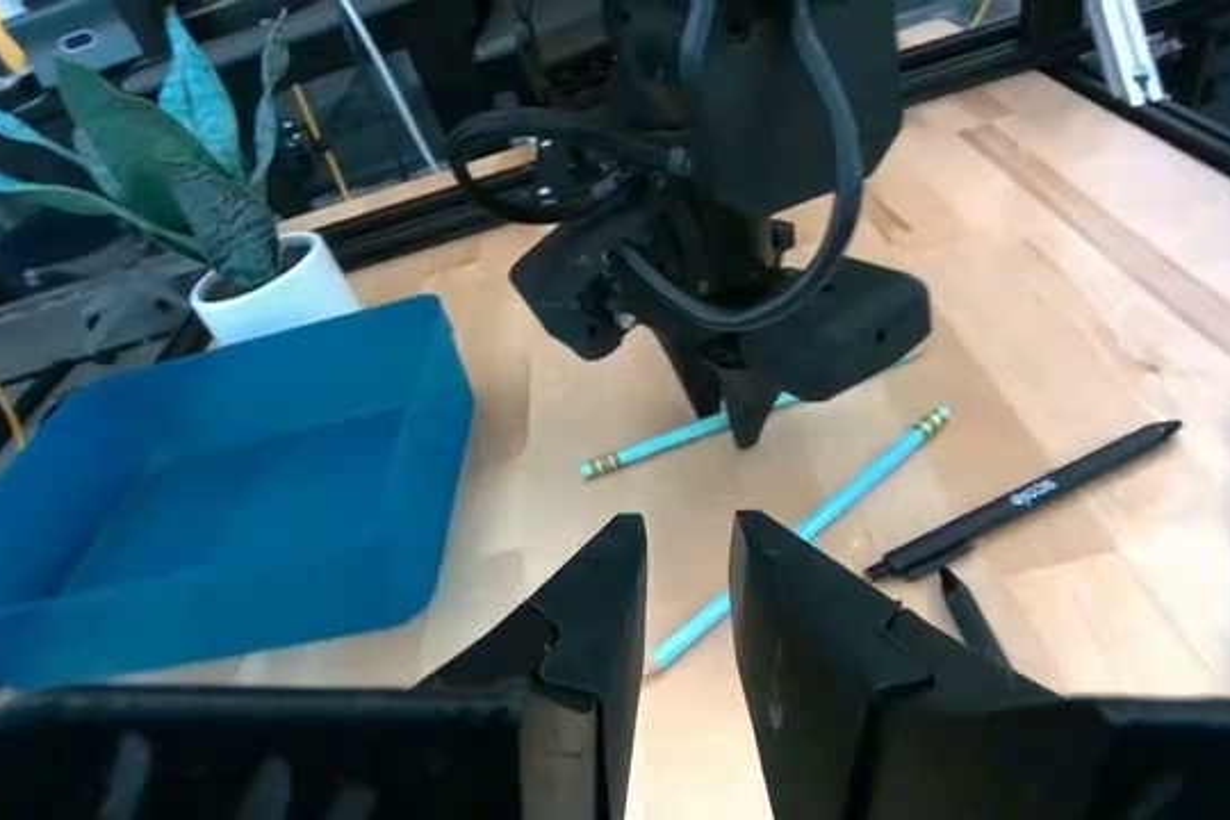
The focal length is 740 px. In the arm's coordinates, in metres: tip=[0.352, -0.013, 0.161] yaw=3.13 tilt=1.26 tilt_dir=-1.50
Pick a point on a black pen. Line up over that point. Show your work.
Black pen: pixel (944, 545)
Going straight down, the gripper lands: below the picture
Gap right in the picture ≈ 0.075 m
Gap up in the picture ≈ 0.119 m
Picture right, in the arm's axes = (cos(yaw), sin(yaw)) = (cos(3.13), sin(3.13)) = (-1.000, 0.012)
Picture up, in the arm's axes = (-sin(yaw), cos(yaw)) = (-0.012, -1.000)
Move = gap right * picture right + gap up * picture up = 0.075 * (-1.000, 0.012) + 0.119 * (-0.012, -1.000) = (-0.076, -0.118) m
New position = tip + move = (0.352, -0.013) + (-0.076, -0.118) = (0.276, -0.131) m
Distance to move = sqrt((-0.076)^2 + (-0.118)^2) = 0.140 m
Already lined up (within 0.02 m)? 0.140 >= 0.02, so no
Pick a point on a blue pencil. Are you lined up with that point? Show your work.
Blue pencil: pixel (670, 650)
Going straight down, the gripper lands: below the picture
Gap right in the picture ≈ -0.037 m
Gap up in the picture ≈ 0.096 m
Picture right, in the arm's axes = (cos(yaw), sin(yaw)) = (cos(3.13), sin(3.13)) = (-1.000, 0.012)
Picture up, in the arm's axes = (-sin(yaw), cos(yaw)) = (-0.012, -1.000)
Move = gap right * picture right + gap up * picture up = -0.037 * (-1.000, 0.012) + 0.096 * (-0.012, -1.000) = (0.036, -0.096) m
New position = tip + move = (0.352, -0.013) + (0.036, -0.096) = (0.388, -0.109) m
Distance to move = sqrt(0.036^2 + (-0.096)^2) = 0.103 m
Lined up (within 0.02 m)? 0.103 >= 0.02, so no
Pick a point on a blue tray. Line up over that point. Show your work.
Blue tray: pixel (210, 522)
Going straight down, the gripper lands: below the picture
Gap right in the picture ≈ -0.306 m
Gap up in the picture ≈ 0.224 m
Picture right, in the arm's axes = (cos(yaw), sin(yaw)) = (cos(3.13), sin(3.13)) = (-1.000, 0.012)
Picture up, in the arm's axes = (-sin(yaw), cos(yaw)) = (-0.012, -1.000)
Move = gap right * picture right + gap up * picture up = -0.306 * (-1.000, 0.012) + 0.224 * (-0.012, -1.000) = (0.303, -0.228) m
New position = tip + move = (0.352, -0.013) + (0.303, -0.228) = (0.655, -0.241) m
Distance to move = sqrt(0.303^2 + (-0.228)^2) = 0.379 m
Already lined up (within 0.02 m)? 0.379 >= 0.02, so no
